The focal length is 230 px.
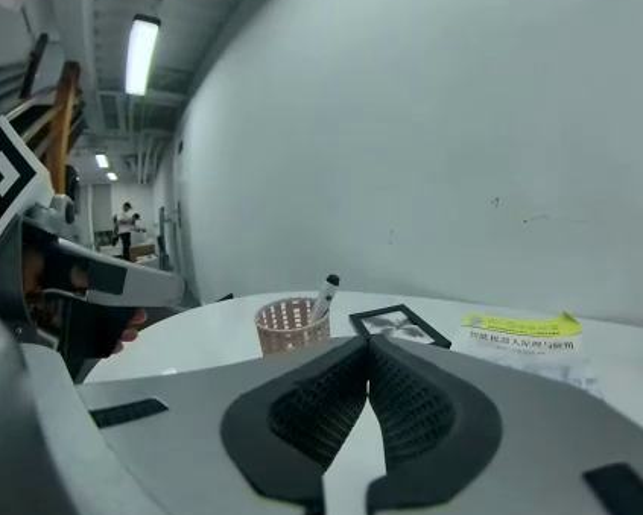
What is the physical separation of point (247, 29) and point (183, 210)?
7.433 ft

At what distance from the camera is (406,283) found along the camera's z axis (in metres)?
0.545

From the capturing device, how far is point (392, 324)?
0.391 metres

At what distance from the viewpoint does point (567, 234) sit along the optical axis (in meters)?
0.264

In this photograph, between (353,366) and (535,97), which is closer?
(353,366)

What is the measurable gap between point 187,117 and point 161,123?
1.542 meters

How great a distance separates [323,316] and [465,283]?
13.67 inches

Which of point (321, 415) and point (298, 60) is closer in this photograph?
point (321, 415)

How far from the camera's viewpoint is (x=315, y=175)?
28.95 inches

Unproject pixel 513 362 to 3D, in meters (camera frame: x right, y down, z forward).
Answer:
(0.234, 0.145, 0.224)

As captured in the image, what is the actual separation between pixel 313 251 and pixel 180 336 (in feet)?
1.593

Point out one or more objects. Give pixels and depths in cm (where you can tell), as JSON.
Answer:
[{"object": "marker", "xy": [324, 292], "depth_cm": 25.6}, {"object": "holder", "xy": [281, 325]}]

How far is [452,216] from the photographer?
42.8 centimetres

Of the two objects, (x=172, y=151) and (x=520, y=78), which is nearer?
(x=520, y=78)

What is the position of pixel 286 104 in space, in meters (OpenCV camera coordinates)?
(-0.161, -0.605, 0.806)

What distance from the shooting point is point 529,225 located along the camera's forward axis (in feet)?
1.032

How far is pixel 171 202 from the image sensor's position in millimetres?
3617

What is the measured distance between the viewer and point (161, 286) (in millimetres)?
186
